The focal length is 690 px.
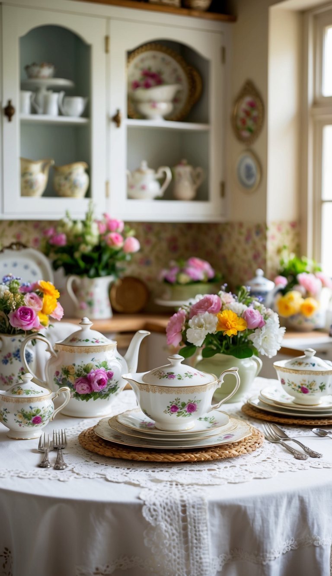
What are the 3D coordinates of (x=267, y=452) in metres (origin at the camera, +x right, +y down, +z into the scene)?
(0.19, 0.31, 1.31)

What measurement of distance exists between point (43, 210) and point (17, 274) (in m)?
0.33

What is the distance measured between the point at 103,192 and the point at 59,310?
1562mm

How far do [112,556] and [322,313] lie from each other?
2.10 metres

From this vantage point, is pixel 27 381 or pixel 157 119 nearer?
pixel 27 381

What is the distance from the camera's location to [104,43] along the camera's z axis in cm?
305

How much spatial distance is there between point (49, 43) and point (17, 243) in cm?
89

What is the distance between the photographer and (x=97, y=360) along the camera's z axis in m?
1.48

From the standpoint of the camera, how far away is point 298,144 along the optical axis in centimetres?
324

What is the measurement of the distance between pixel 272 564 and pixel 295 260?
2158mm

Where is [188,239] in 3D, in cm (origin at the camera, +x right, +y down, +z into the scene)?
(12, -27, 378)

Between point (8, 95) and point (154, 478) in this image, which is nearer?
point (154, 478)

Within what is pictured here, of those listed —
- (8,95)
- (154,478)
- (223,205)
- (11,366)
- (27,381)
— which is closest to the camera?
(154,478)

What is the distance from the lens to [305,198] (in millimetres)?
3240

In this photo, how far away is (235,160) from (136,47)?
28.1 inches

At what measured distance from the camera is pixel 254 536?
1.10 m

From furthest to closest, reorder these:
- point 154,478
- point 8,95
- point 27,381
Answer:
point 8,95
point 27,381
point 154,478

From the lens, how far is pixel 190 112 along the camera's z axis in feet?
11.3

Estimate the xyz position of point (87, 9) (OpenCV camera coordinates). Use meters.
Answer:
(-0.34, -1.21, 2.99)

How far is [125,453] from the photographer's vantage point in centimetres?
125

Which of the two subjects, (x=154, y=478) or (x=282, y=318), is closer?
(x=154, y=478)

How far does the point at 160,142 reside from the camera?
11.1 ft

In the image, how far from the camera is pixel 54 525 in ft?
3.59
